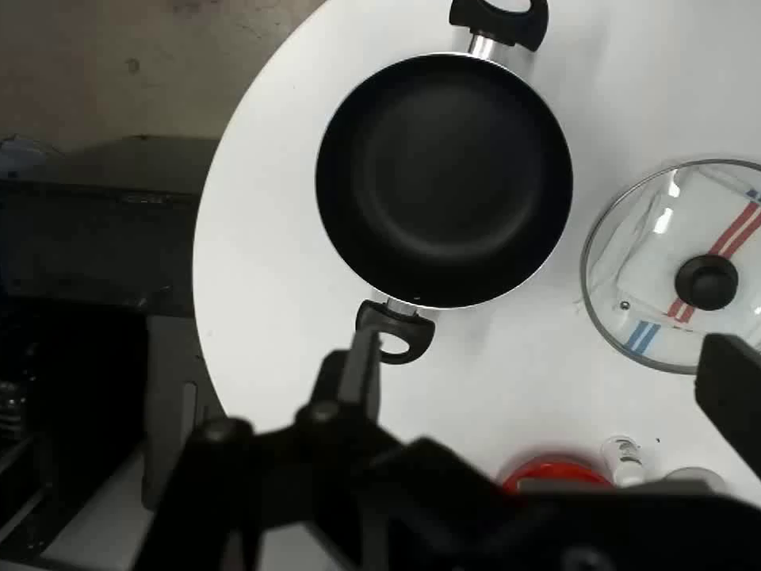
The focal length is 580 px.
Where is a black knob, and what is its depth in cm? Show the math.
Pixel: (706, 282)
Edge pixels: (700, 309), (713, 255)
Span in the image = sqrt((713 - 700)^2 + (309 - 255)^2) = 56 px
Actual span ≈ 5.8 cm
Depth = focal length * actual span / span in the image = 580 * 5.8 / 56 = 60.1 cm
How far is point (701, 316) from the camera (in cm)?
67.1
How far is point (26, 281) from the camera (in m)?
1.093
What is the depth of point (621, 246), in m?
0.656
